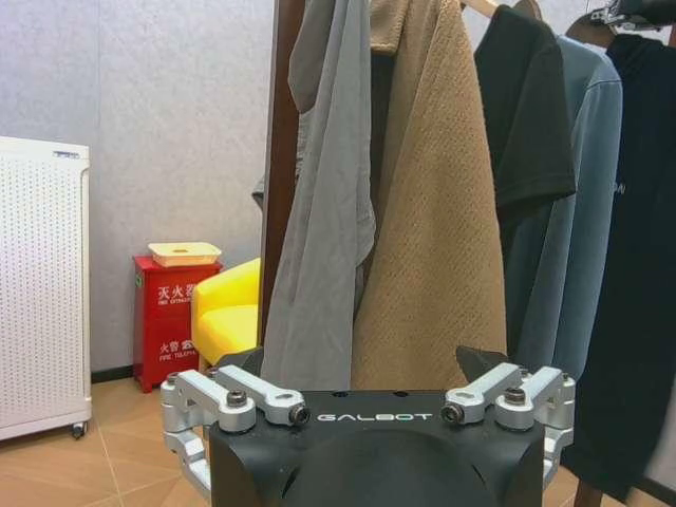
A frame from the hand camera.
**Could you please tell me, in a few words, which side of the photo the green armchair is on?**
The armchair is yellow; left side.

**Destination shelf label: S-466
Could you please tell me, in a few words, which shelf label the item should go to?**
Shelf label S-466

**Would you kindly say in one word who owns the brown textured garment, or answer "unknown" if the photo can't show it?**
Unknown

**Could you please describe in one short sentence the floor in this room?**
The floor is covered in light brown or tan tiles.

**Judging from the image, how far is the tan coat near (427, 211) from pixel (453, 259)?**
Approximately 4.8 cm.

**The tan coat near (427, 211) — depth?**
Approximately 37.4 cm.

